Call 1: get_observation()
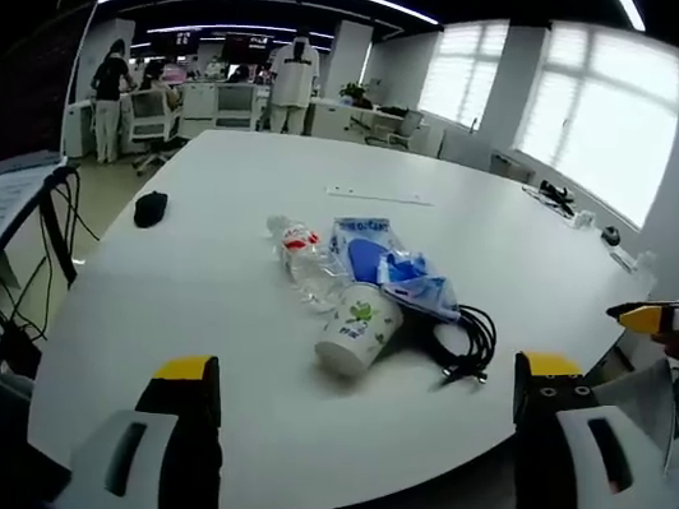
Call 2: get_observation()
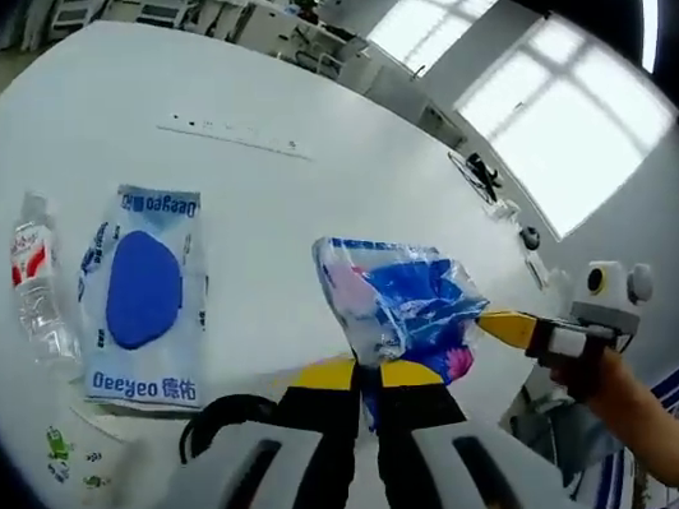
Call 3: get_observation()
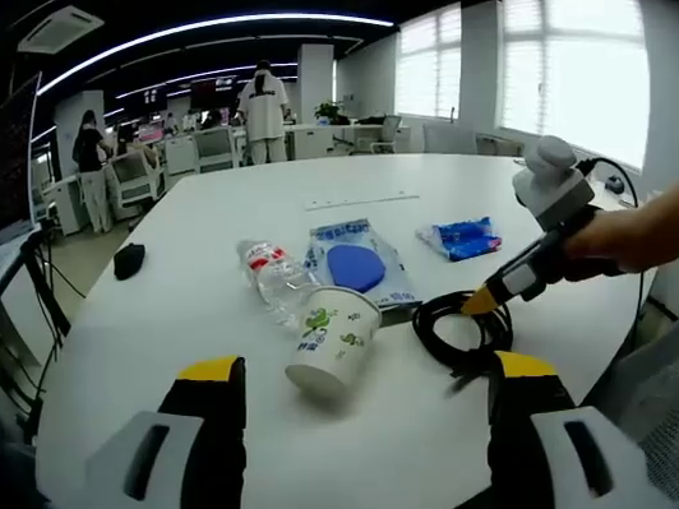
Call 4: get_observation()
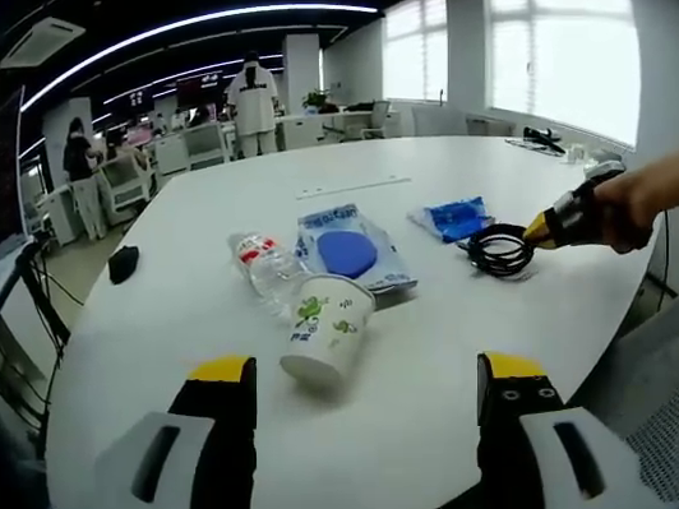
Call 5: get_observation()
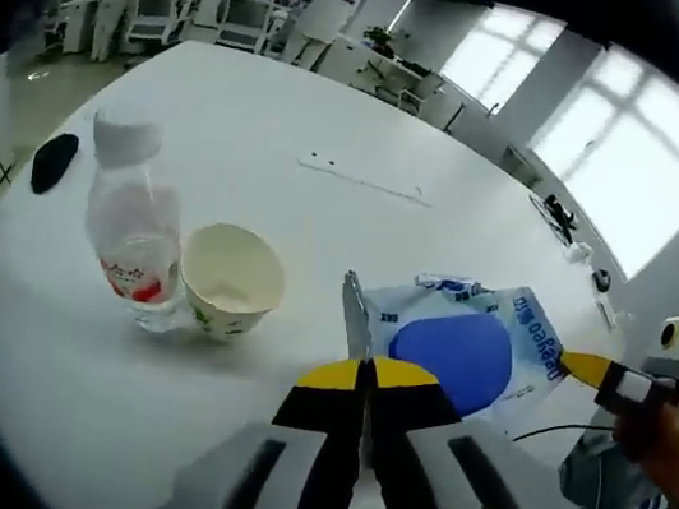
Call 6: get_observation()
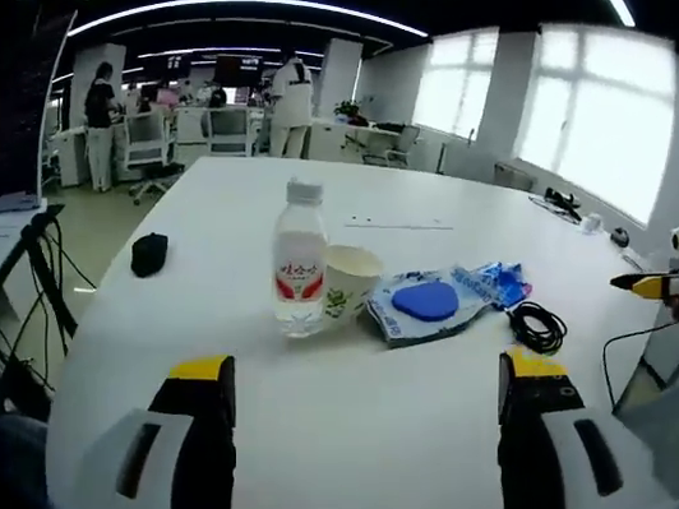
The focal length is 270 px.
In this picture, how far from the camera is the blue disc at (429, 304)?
Seen from the camera, the blue disc at (429, 304) lies at a depth of 358 millimeters.
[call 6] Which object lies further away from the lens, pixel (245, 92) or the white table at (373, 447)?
Between pixel (245, 92) and the white table at (373, 447), the one lying at greater depth is pixel (245, 92).
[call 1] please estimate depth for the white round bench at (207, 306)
Looking through the camera, the white round bench at (207, 306) is about 291 millimeters away.
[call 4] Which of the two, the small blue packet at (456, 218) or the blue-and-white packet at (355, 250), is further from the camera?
Comparing the small blue packet at (456, 218) with the blue-and-white packet at (355, 250), the object at greater depth is the small blue packet.
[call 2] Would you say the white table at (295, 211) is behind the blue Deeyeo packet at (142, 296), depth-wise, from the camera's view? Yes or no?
Yes.
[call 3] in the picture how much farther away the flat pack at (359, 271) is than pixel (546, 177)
Relative to pixel (546, 177), the flat pack at (359, 271) is further back by 184 millimeters.
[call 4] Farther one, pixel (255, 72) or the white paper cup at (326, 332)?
Of the two, pixel (255, 72) and the white paper cup at (326, 332), the farther is pixel (255, 72).
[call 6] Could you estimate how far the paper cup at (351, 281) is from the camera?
Along the camera's viewing axis, the paper cup at (351, 281) is 276 millimeters out.
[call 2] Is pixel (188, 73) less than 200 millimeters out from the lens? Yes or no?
No.
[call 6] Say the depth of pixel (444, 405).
In camera coordinates, pixel (444, 405) has a depth of 235 millimeters.
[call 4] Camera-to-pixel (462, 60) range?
Pixel (462, 60) is at a depth of 2439 millimeters.
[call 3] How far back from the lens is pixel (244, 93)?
The scene depth at pixel (244, 93) is 2355 millimeters.
